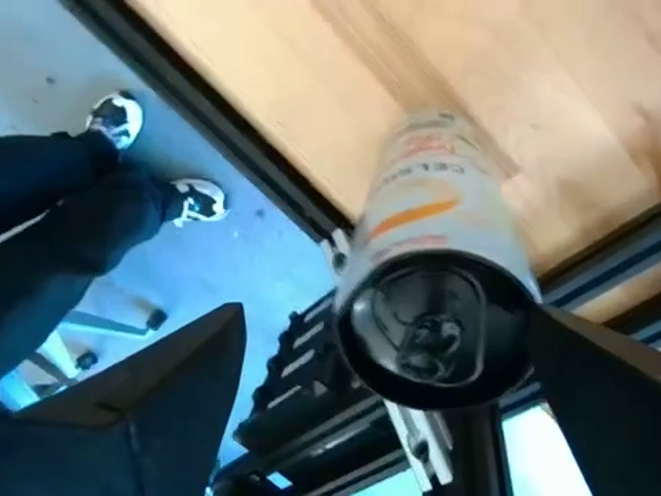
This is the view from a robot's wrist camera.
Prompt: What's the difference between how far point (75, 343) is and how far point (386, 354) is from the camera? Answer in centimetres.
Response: Close to 124.0 centimeters.

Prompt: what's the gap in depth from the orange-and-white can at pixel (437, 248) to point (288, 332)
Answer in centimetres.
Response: Point (288, 332) is 41.5 centimeters farther back.

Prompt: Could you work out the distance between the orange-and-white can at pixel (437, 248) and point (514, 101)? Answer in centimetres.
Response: I'd say 15.8 centimeters.

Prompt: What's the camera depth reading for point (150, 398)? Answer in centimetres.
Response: Looks like 6.3 centimeters.

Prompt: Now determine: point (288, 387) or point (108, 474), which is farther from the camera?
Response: Point (288, 387).

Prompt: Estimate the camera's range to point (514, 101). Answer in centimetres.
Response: It's 22.2 centimeters away.

